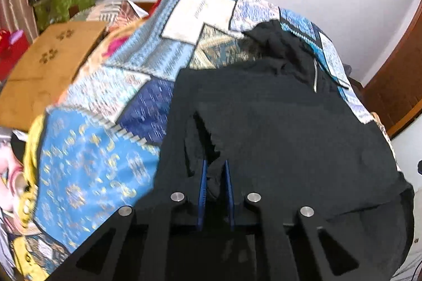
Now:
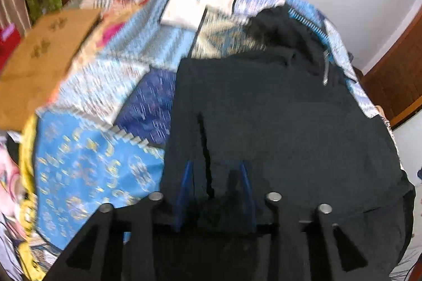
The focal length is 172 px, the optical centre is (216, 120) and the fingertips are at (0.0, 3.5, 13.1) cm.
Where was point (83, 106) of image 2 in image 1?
[89, 105]
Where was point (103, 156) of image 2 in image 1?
[104, 150]
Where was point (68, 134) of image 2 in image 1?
[75, 129]
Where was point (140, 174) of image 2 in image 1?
[137, 168]
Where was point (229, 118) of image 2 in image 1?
[222, 122]
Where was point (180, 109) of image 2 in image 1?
[176, 113]
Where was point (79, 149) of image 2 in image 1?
[83, 143]
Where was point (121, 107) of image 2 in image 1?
[123, 108]
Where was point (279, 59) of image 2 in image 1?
[269, 69]
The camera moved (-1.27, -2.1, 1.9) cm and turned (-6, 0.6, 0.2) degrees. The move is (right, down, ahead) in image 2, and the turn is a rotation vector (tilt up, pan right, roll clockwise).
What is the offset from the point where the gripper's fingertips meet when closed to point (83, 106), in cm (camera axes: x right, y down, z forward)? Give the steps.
Same point in image 1: (89, 105)
Lens distortion: noticeable, but triangulation still works here
Corrected for the turn = (89, 105) rotated by (6, -0.6, -0.2) degrees = (84, 87)
Shift in y = 87 - 106 = -19 px
Pixels from centre = 87 - 120 = -33 px
Depth = (focal length * move down - pixels from centre * move ahead) / shift = (172 * (-2.1) - (-33) * 1.9) / (-19) = (-361.2 - (-62.7)) / (-19) = -298.5 / (-19) = 15.7 cm
Right of the camera: about -15.7 cm
Down from the camera: about -1.7 cm
Offset = (right, down, depth) - fingertips = (-15.7, -1.7, 15.7) - (0.0, 3.5, 13.1) = (-15.7, -5.2, 2.6) cm
Between the fingers? no
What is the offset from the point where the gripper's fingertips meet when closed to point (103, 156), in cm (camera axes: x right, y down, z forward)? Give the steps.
Same point in image 1: (104, 150)
Lens distortion: noticeable, but triangulation still works here
Corrected for the turn = (104, 150) rotated by (6, -0.6, -0.2) degrees = (103, 132)
Shift in y = 132 - 156 = -24 px
Pixels from centre = 132 - 120 = 12 px
Depth = (focal length * move down - pixels from centre * move ahead) / shift = (172 * (-2.1) - 12 * 1.9) / (-24) = (-361.2 - 22.8) / (-24) = -384 / (-24) = 16.0 cm
Right of the camera: about -12.7 cm
Down from the camera: about 4.0 cm
Offset = (right, down, depth) - fingertips = (-12.7, 4.0, 16.0) - (0.0, 3.5, 13.1) = (-12.7, 0.5, 2.9) cm
Between the fingers? no
